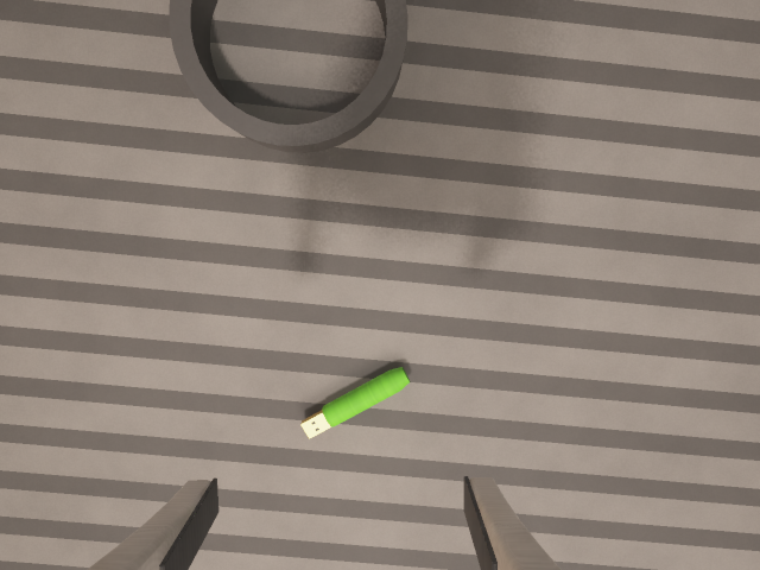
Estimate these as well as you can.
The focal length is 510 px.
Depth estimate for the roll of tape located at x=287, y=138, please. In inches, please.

8.0

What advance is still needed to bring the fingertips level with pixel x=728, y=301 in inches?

4.4

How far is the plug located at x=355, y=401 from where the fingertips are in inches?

4.0

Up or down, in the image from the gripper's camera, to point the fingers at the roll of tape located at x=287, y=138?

up

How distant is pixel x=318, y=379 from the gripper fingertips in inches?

4.4

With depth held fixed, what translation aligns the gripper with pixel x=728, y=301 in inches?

right: 6.9; up: 1.2

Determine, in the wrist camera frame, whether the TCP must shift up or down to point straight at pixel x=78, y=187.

up

